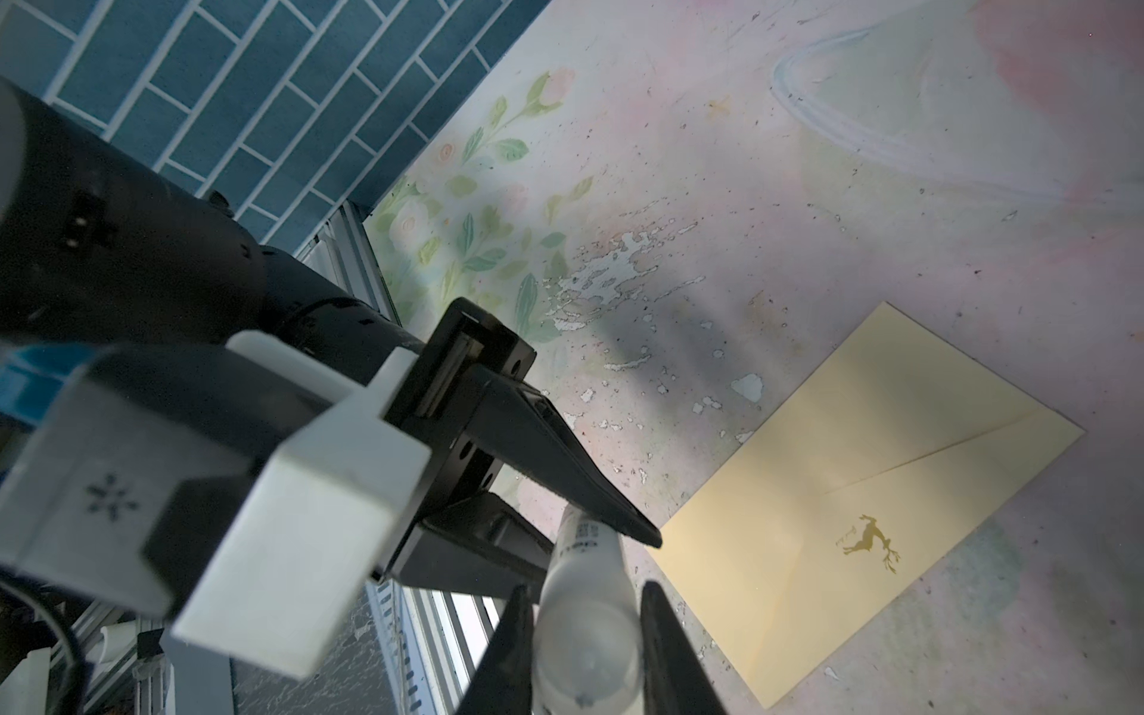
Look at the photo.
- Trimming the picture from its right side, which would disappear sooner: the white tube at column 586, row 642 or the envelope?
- the envelope
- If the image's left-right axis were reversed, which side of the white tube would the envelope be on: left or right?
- left
